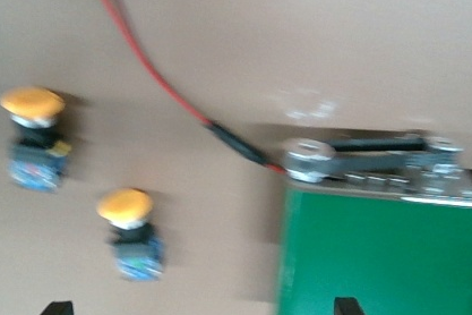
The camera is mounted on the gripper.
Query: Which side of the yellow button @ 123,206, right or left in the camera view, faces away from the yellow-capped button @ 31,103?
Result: Right.
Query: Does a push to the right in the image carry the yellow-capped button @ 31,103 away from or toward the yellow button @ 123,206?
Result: Toward.
